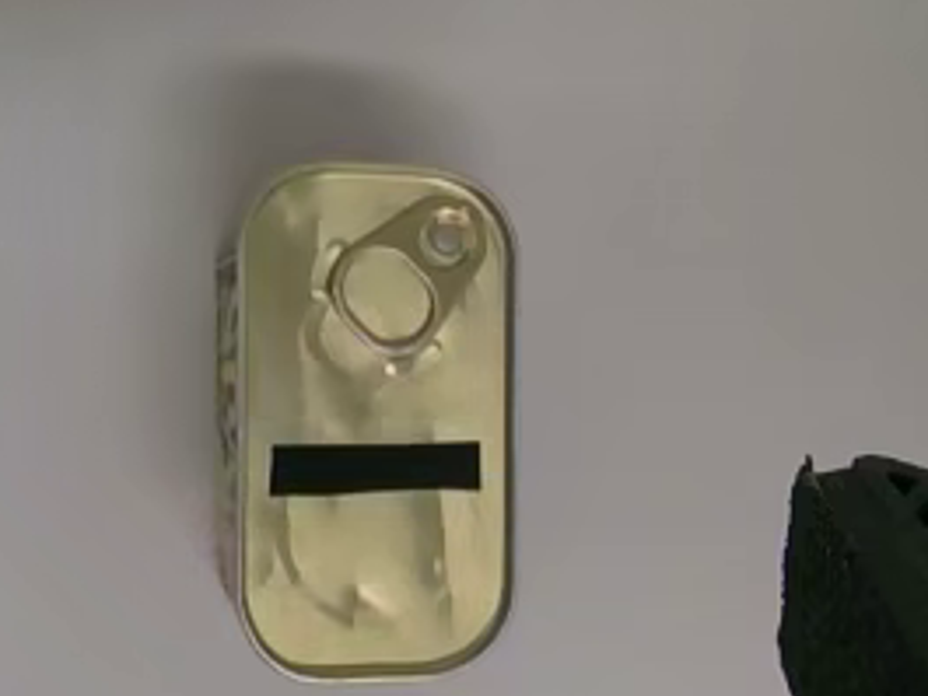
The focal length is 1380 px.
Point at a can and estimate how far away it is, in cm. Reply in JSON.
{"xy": [365, 274], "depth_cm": 27.0}
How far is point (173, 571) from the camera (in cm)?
30.8
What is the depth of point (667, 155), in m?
0.336
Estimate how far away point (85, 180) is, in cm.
30.1
